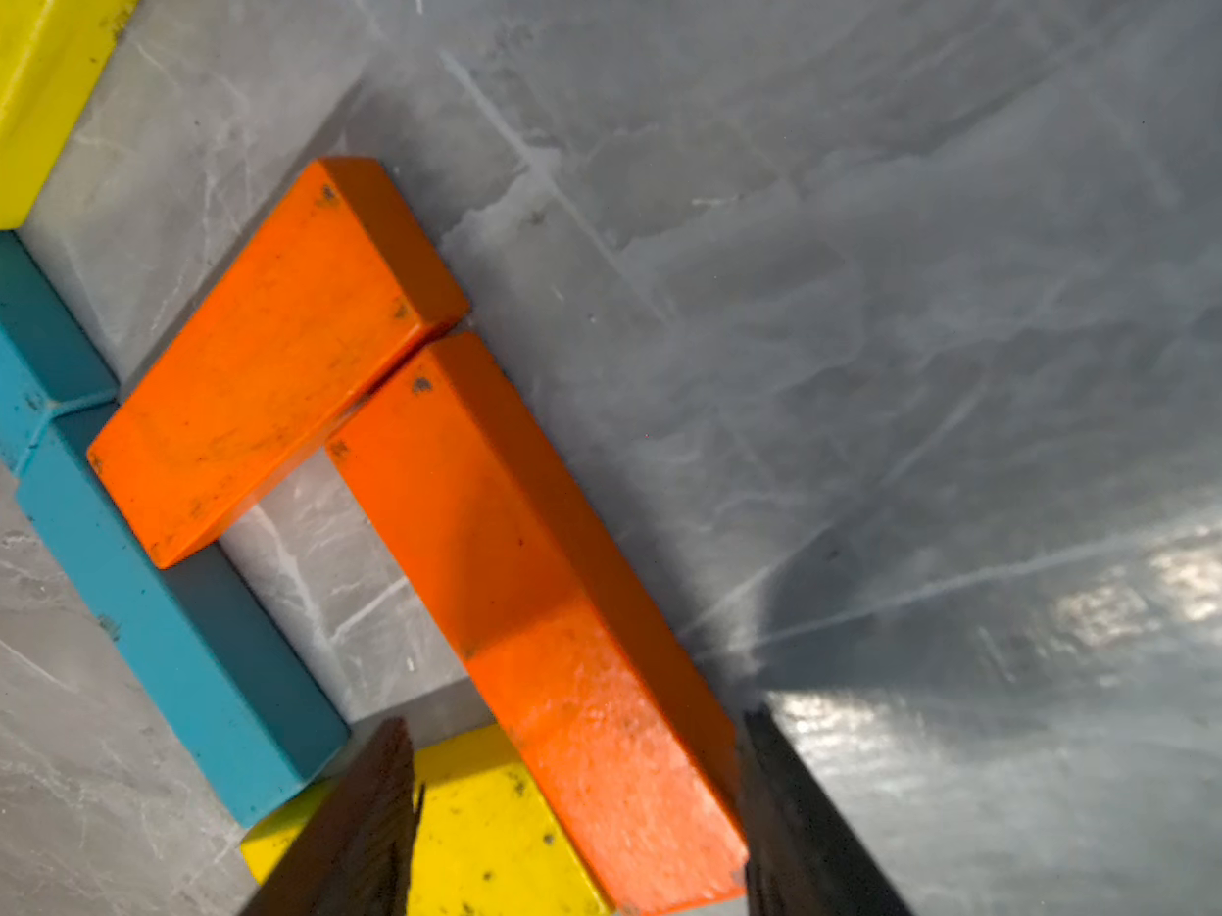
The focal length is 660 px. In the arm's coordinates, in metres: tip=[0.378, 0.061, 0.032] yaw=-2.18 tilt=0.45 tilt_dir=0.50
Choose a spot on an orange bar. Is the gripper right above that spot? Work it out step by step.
Orange bar: pixel (533, 621)
Going straight down, the gripper lands at: (601, 720)
Offset right in the picture ~ -0.012 m
Offset up in the picture ~ 0.014 m
Picture right, in the arm's axes = (cos(yaw), sin(yaw)) = (cos(-2.18), sin(-2.18)) = (-0.572, -0.820)
Picture up, in the arm's axes = (-sin(yaw), cos(yaw)) = (0.820, -0.572)
Move = offset right * picture right + offset up * picture up = -0.012 * (-0.572, -0.820) + 0.014 * (0.820, -0.572) = (0.018, 0.002) m
Target = tip + move = (0.378, 0.061) + (0.018, 0.002) = (0.396, 0.063) m
Length of the move = sqrt(0.018**2 + 0.002**2) = 0.018 m
Lined up (within 0.02 m)? 0.018 < 0.02, so yes
